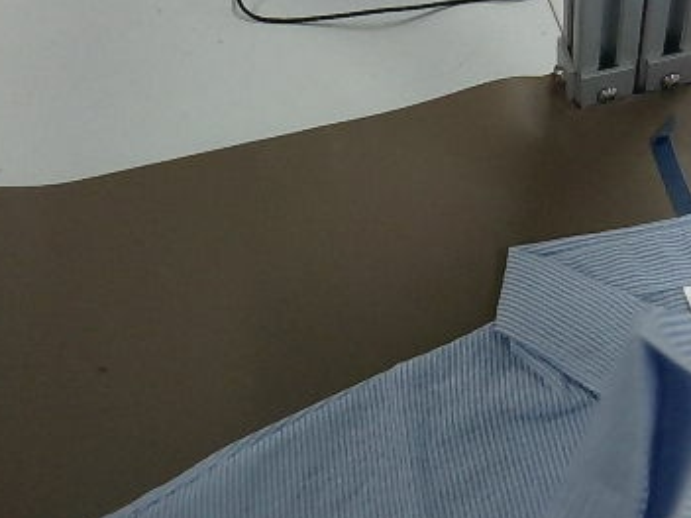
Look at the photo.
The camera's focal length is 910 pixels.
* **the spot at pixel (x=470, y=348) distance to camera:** 40 centimetres
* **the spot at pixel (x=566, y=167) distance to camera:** 44 centimetres
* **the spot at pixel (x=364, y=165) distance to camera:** 46 centimetres
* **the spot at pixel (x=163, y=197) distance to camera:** 47 centimetres
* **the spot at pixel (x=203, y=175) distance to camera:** 48 centimetres
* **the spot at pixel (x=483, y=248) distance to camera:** 42 centimetres
